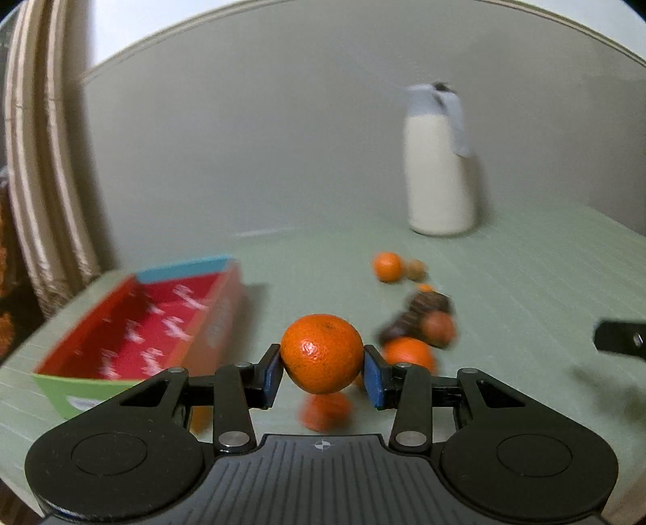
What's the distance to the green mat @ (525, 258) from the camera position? It's 0.381m away.
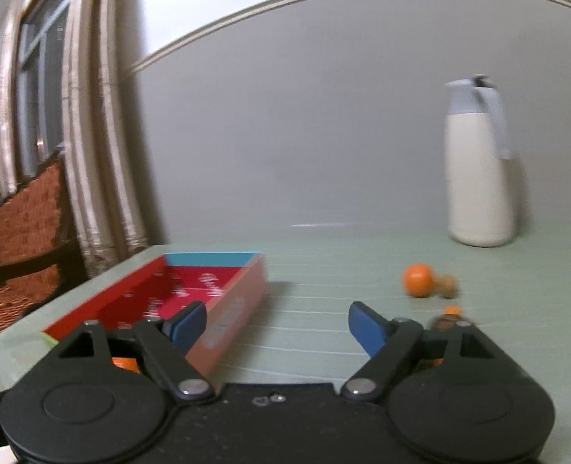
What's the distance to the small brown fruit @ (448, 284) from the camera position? It's 0.276m away.
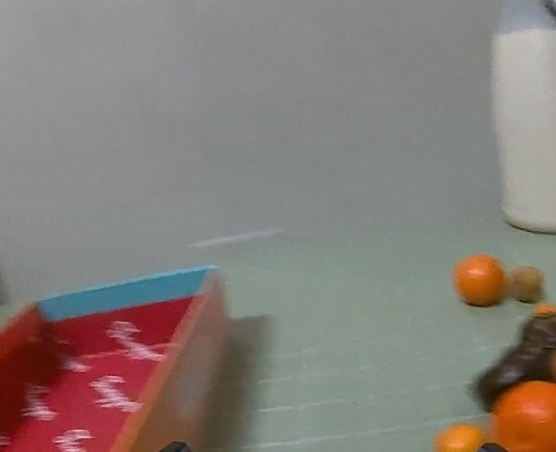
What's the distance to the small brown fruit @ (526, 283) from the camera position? It's 0.346m away.
